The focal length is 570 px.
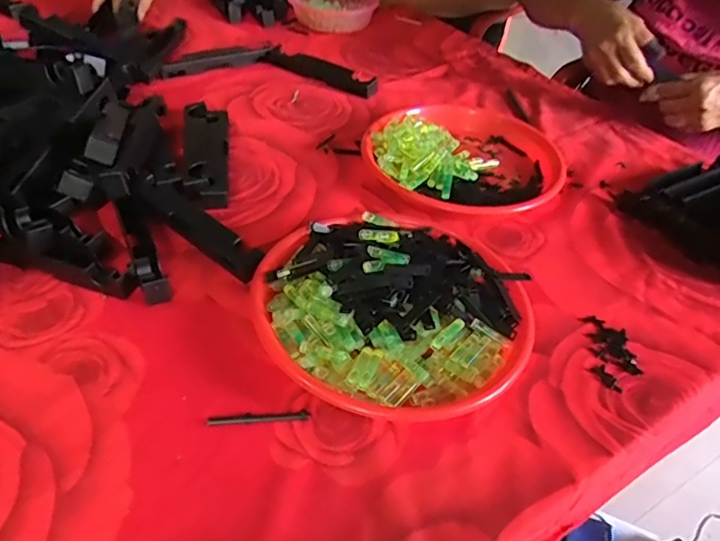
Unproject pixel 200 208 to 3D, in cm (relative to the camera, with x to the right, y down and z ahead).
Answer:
(-17.7, -6.9, 63.6)

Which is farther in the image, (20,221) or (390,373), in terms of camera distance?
(20,221)

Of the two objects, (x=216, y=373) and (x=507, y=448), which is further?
(x=216, y=373)

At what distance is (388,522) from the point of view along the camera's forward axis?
1.335 feet

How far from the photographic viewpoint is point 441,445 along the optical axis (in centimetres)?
45.8

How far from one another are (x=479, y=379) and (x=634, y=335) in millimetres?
184

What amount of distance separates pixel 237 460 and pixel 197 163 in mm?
391

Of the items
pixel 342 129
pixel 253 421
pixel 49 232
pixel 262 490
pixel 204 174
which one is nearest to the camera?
pixel 262 490

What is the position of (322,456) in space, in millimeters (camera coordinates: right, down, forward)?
(-29, 144, 442)

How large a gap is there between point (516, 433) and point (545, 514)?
0.063 meters

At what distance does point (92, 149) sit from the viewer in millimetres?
592

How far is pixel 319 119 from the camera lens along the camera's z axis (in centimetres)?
82.6

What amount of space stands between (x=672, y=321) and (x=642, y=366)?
0.276 ft

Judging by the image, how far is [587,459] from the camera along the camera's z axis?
45.6cm

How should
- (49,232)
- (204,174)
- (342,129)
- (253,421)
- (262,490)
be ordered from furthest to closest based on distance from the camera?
(342,129) > (204,174) > (49,232) > (253,421) > (262,490)

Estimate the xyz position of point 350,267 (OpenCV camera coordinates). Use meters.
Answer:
(-0.008, -0.003, 0.514)

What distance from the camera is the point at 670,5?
33.52 inches

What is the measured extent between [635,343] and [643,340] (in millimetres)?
14

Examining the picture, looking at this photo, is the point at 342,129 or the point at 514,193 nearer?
the point at 514,193

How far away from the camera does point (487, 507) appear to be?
0.411 meters

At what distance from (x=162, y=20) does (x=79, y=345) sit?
30.95 inches

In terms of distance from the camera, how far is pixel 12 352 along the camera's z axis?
0.495 m

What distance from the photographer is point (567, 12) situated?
2.923 ft
